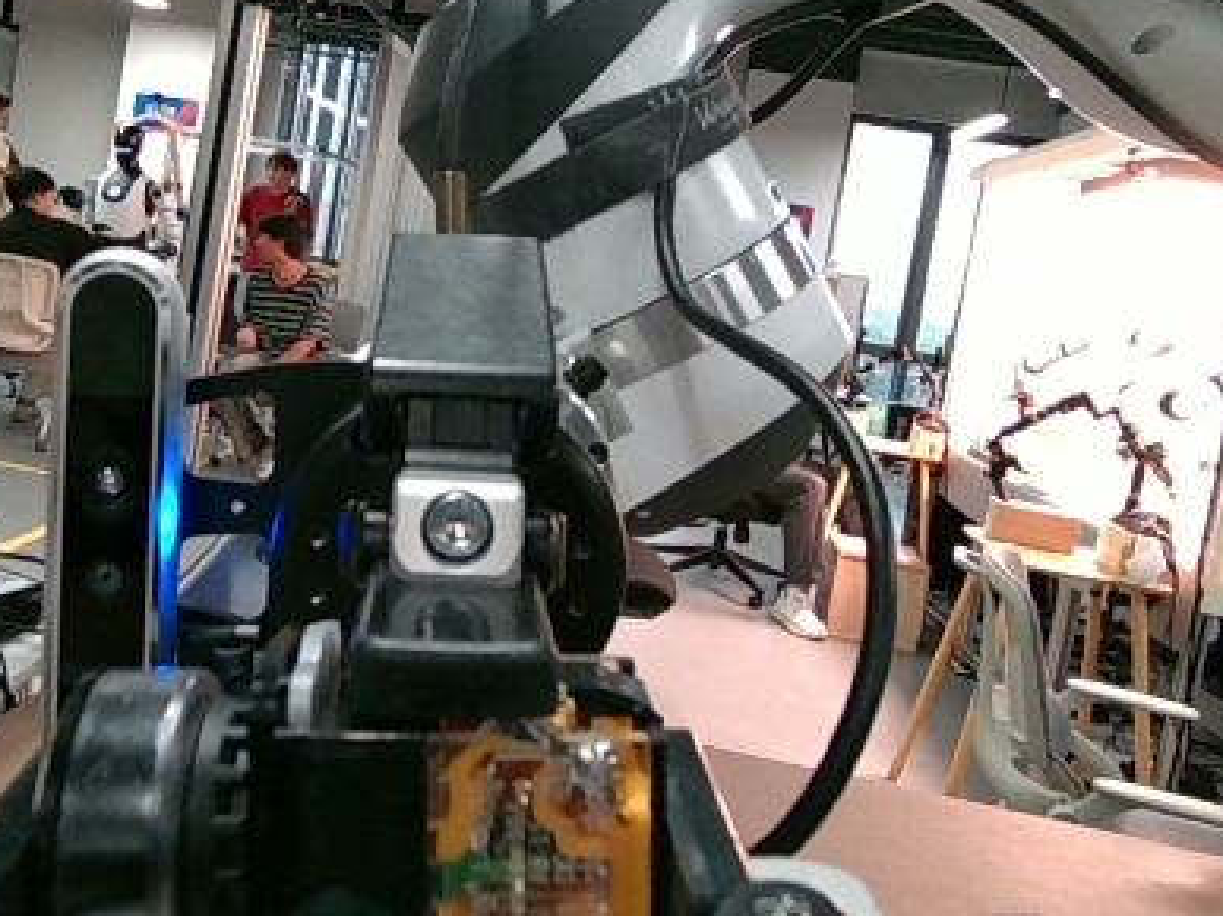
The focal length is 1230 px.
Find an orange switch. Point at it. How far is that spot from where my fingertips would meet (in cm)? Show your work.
Where the fingertips would meet: pixel (369, 786), depth ≈ 16.4 cm
Orange switch: pixel (532, 863), depth ≈ 12.7 cm
Forward = object depth − fingertip depth = 12.7 − 16.4 = -3.7 cm
Right of the fingertips ≈ 1.9 cm
Down from the fingertips ≈ -0.6 cm
Straight-line distance = √(forward² + right² + down²) = √((-3.7)² + 1.9² + (-0.6)²) = 4.2 cm
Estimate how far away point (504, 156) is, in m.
0.405
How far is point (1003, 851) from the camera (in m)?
1.184
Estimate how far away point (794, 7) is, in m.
0.430
